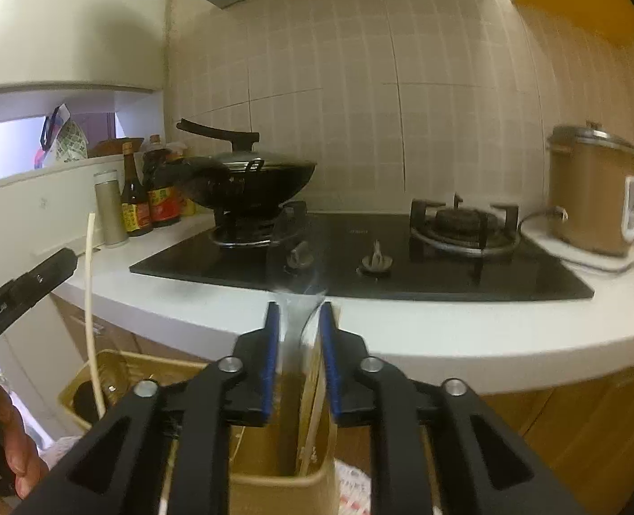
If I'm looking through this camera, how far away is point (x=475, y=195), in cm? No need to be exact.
68cm
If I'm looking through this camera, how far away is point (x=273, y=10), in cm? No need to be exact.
60cm
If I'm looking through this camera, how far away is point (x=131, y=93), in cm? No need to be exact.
70cm
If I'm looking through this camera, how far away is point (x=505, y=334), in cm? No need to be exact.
21cm
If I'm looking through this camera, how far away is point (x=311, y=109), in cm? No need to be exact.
71cm
